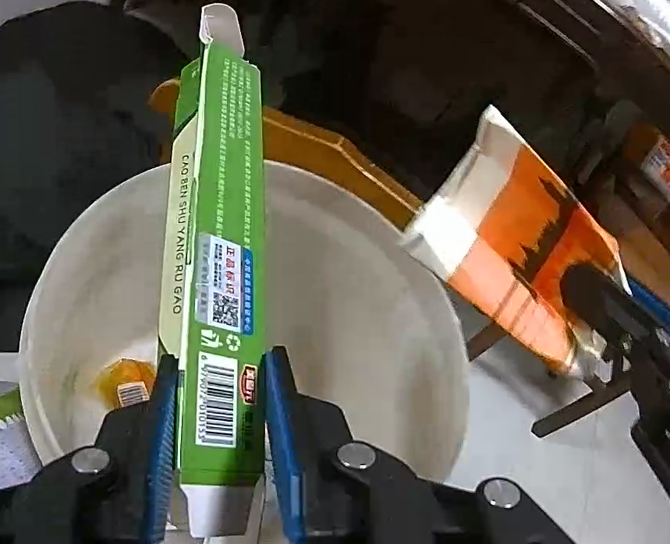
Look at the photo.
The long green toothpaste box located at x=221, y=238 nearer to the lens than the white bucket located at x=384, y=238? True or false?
True
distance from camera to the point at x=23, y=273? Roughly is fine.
About 63 cm from the camera.
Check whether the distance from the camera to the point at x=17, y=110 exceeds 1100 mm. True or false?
False
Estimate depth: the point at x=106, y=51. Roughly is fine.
Maybe 92 cm.
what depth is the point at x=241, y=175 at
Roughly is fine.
14 cm or so.
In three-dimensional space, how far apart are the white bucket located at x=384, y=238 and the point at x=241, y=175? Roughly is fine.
It's about 19 cm.
